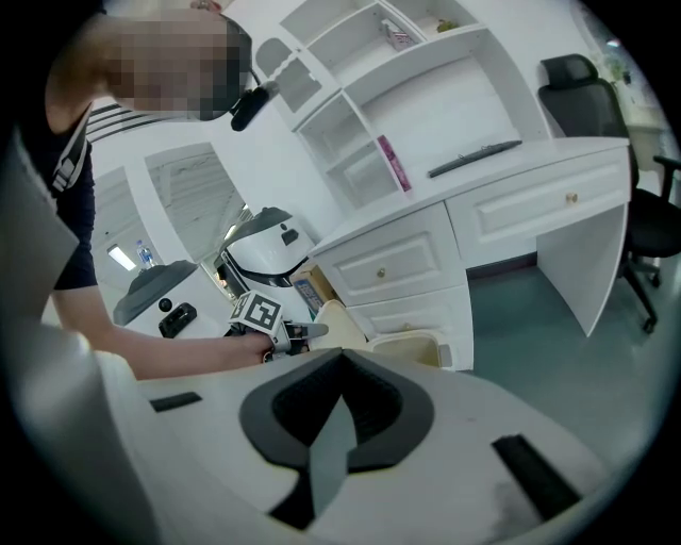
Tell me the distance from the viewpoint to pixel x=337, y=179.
77.9 cm

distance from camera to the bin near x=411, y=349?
49.1 cm

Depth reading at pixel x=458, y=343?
46.6 cm

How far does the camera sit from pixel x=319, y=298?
71.7 cm

